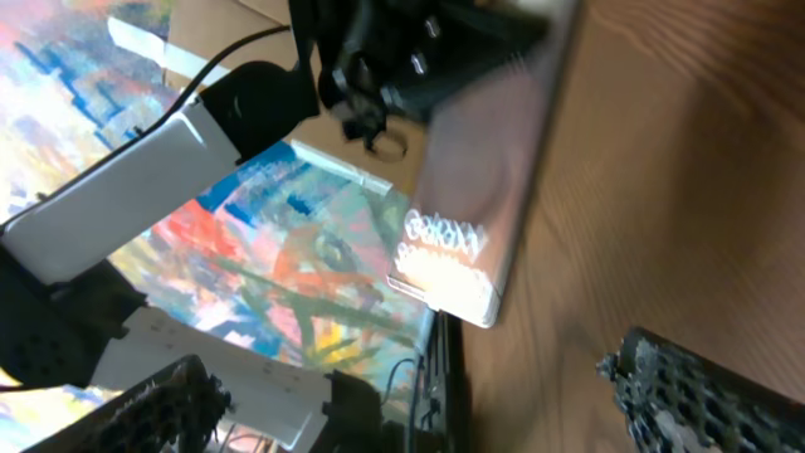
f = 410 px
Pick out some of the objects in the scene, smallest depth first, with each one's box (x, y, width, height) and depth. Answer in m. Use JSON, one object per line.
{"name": "brown cardboard box", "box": [166, 0, 259, 195], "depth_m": 0.755}
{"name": "colorful abstract painting", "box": [0, 0, 425, 452], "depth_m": 1.097}

